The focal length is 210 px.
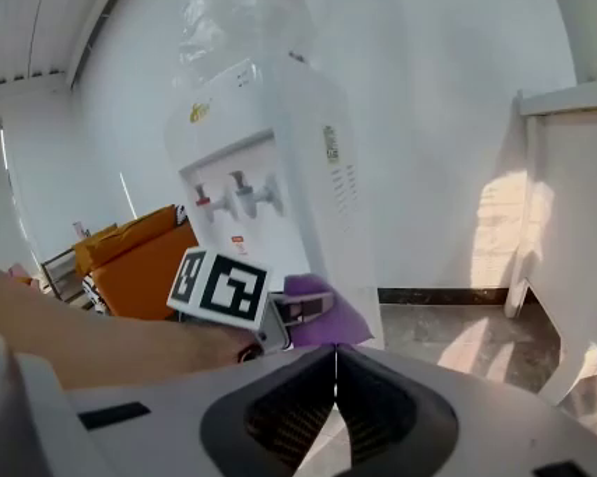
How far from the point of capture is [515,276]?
539 millimetres

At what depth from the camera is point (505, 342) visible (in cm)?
50.7

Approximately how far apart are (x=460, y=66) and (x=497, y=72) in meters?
0.12

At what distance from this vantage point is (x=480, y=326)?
1.994 ft

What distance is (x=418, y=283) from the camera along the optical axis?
791 mm

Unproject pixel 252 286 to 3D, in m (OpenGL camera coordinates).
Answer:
(-0.044, -0.044, -0.198)

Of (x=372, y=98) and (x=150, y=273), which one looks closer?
(x=372, y=98)

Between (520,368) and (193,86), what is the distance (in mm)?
1901

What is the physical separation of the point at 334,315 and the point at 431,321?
702mm

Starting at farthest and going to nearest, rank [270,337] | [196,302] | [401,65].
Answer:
1. [401,65]
2. [270,337]
3. [196,302]

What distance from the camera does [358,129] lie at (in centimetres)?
66.5

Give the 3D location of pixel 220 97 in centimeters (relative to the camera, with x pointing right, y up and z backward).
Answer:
(-12.2, 20.5, -27.8)

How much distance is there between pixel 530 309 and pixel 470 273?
35.8 cm

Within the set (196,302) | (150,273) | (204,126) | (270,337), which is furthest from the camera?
(150,273)

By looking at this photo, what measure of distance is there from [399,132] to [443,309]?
0.75 meters

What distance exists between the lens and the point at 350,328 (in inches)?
11.82

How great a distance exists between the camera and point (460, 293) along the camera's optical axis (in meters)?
0.70

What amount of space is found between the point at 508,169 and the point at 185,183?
2.976 feet

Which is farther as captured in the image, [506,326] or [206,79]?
[206,79]

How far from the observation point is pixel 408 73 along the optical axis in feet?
1.67

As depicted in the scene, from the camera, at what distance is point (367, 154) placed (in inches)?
27.17

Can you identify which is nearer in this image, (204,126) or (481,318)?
(204,126)

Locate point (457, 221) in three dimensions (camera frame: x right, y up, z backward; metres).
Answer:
(0.562, 0.063, -0.615)
